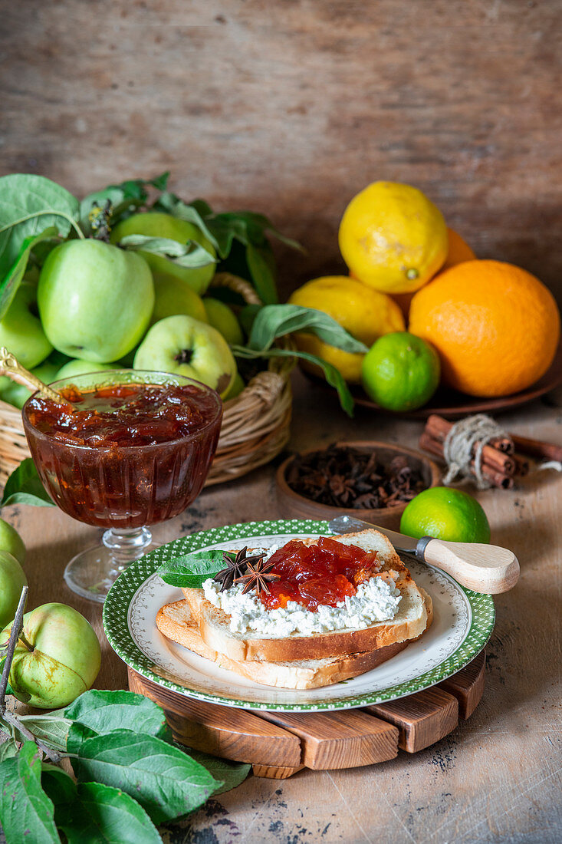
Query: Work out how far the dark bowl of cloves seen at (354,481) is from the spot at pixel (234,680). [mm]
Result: 244
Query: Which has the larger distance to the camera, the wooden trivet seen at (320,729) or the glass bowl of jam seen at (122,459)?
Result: glass bowl of jam
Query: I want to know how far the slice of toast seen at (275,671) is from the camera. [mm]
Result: 556
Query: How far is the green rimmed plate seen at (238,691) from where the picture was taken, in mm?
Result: 553
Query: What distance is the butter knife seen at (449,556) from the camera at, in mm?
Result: 615
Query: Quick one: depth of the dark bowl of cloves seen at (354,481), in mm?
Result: 781
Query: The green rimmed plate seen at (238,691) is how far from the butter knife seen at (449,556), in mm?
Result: 137
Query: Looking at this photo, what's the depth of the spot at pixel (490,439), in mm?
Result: 840
